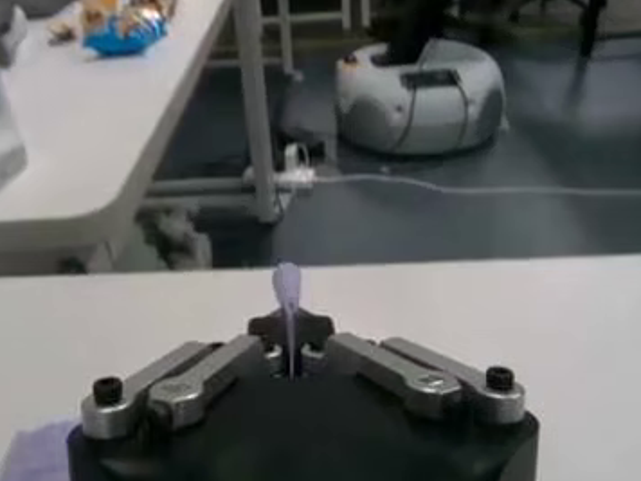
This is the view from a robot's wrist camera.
What's the straight distance from the surface at (305, 168) over to the surface at (568, 9)?
=> 7.3 ft
Depth difference? the surface at (568, 9) vs. the surface at (589, 58).
=> 1.9 ft
The surface at (555, 427) is less than 0.5 ft from camera, true?
=> no
Tell me the distance from the camera to the surface at (263, 235).
=> 5.7 ft
In this picture, how far from the camera is the surface at (305, 168)?
=> 6.4 ft
camera to the surface at (370, 76) longer than camera to the surface at (67, 218)?
=> yes
Say how far the surface at (263, 235) is from the surface at (555, 427).
=> 5.1 ft
